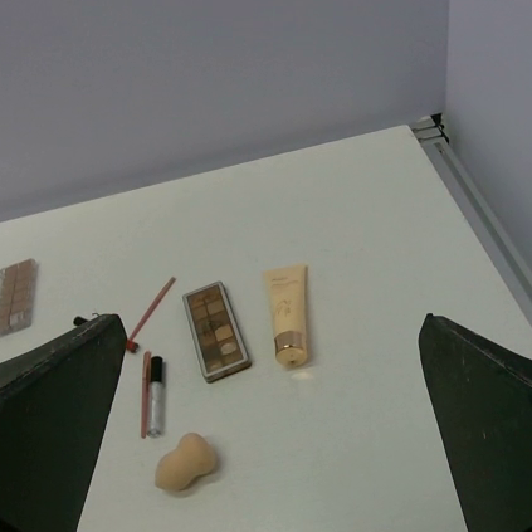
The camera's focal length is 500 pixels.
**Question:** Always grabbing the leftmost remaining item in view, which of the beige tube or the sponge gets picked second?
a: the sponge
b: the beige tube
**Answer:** b

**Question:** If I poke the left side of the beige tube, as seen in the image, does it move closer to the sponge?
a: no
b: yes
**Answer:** a

